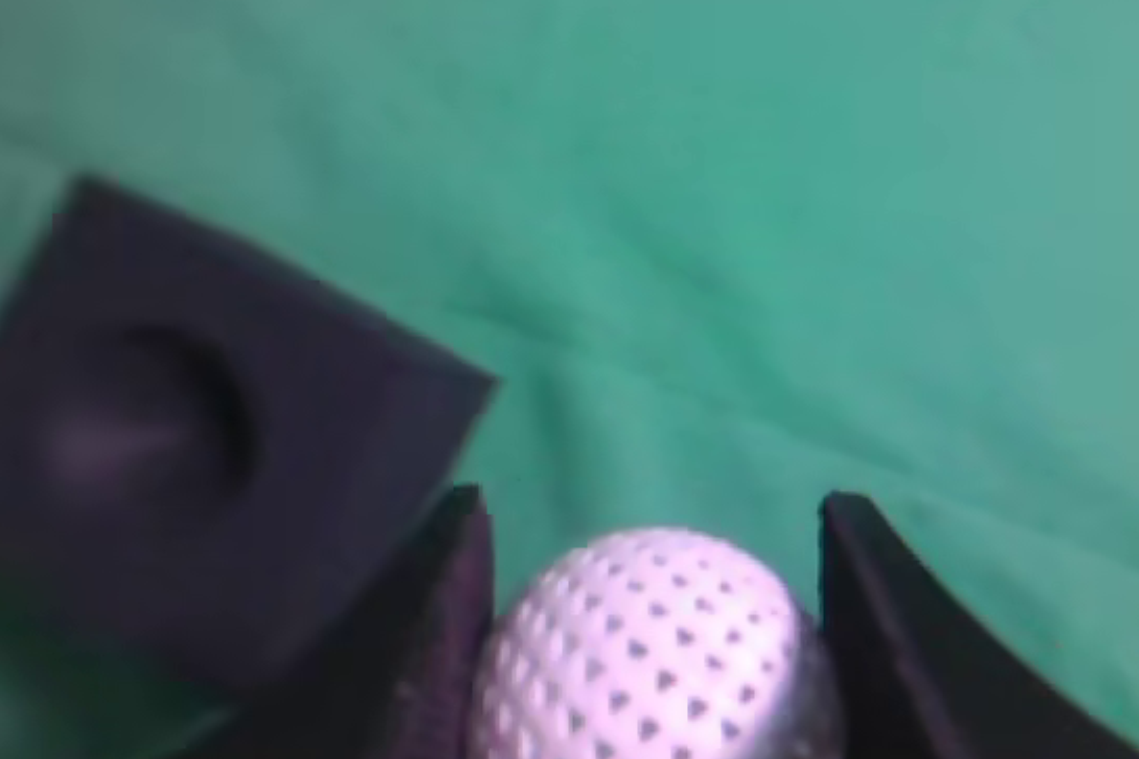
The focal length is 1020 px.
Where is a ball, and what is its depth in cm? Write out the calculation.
Pixel: (657, 680)
Endpoints: (479, 672), (832, 672)
Size in pixels = 832 - 479 = 353 px
Physical size ≈ 3.4 cm
Depth = focal length × physical size / size in pixels = 1020 × 3.4 / 353 = 9.8 cm
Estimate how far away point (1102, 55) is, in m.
0.298
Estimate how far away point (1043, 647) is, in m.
0.274
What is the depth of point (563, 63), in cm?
31.0
